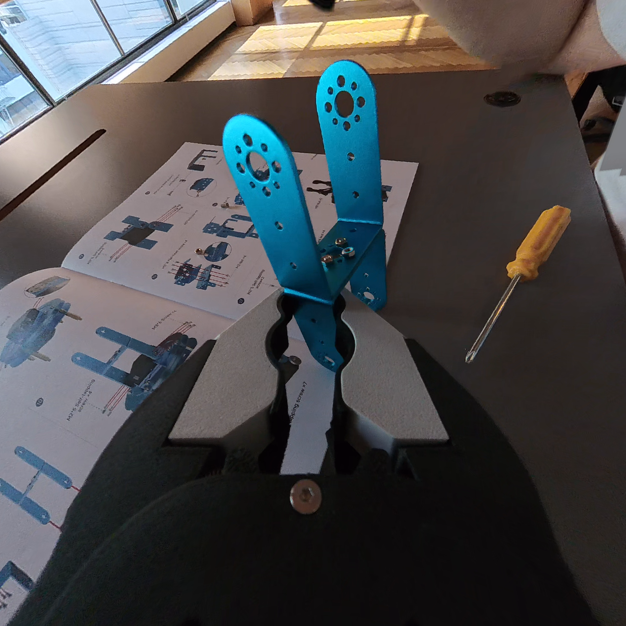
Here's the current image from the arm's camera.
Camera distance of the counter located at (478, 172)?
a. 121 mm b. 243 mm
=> b.
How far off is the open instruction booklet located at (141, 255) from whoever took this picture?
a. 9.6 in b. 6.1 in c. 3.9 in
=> a.
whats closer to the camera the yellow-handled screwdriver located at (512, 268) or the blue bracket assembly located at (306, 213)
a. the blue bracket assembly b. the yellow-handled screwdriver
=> a.
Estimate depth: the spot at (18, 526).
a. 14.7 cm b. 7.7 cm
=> a.
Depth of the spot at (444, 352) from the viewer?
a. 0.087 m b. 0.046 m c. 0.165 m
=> c.
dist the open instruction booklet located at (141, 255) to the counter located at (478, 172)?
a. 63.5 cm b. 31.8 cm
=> b.
